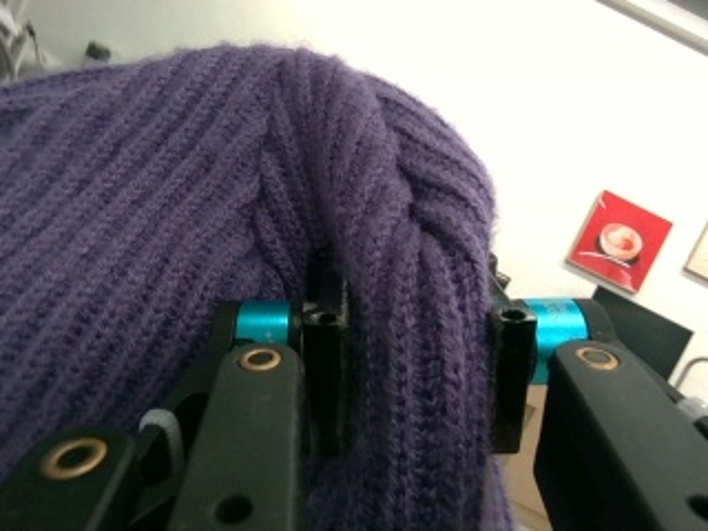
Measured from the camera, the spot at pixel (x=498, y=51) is 2.87 m away.
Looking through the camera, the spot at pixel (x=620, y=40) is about 2.85 m away.
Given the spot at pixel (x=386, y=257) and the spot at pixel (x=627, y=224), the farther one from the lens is the spot at pixel (x=627, y=224).
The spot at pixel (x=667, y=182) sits 2.91 m from the camera.
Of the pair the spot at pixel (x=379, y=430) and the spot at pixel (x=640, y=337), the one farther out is the spot at pixel (x=640, y=337).
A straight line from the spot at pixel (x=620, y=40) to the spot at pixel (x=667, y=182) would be 0.89 m long.
